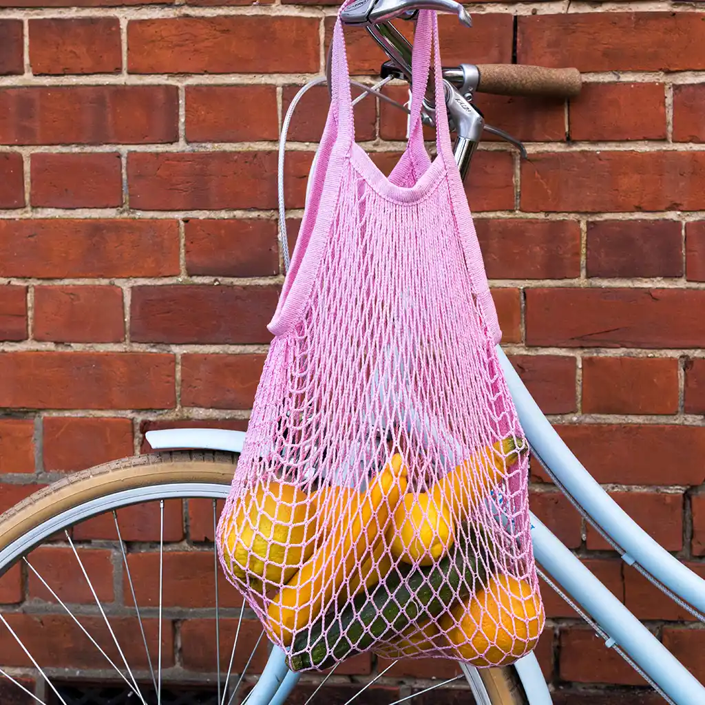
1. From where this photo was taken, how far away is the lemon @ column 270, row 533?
95.9 centimeters
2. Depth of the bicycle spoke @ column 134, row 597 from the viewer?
136.3 centimeters
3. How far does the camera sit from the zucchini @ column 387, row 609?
97.0 centimeters
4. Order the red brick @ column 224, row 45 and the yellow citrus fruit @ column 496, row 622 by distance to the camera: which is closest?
The yellow citrus fruit
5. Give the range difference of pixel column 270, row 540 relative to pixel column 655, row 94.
-39.9 centimeters
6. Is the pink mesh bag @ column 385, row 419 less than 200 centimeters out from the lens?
Yes
